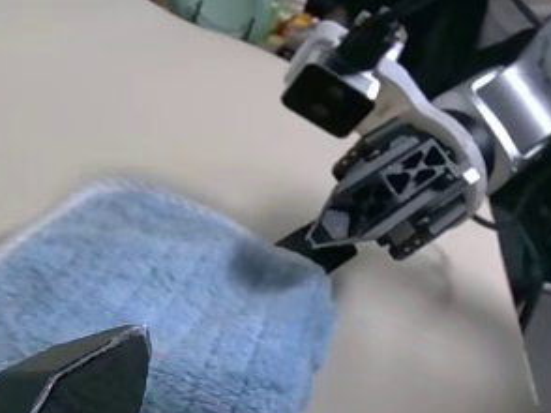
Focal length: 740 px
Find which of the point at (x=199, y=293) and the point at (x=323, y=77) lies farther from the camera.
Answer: the point at (x=323, y=77)
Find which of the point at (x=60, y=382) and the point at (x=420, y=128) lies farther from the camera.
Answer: the point at (x=420, y=128)
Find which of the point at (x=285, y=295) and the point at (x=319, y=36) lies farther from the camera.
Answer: the point at (x=319, y=36)
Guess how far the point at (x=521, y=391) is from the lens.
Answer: approx. 14.4 inches
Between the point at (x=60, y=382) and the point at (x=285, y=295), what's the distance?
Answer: approx. 8.6 inches
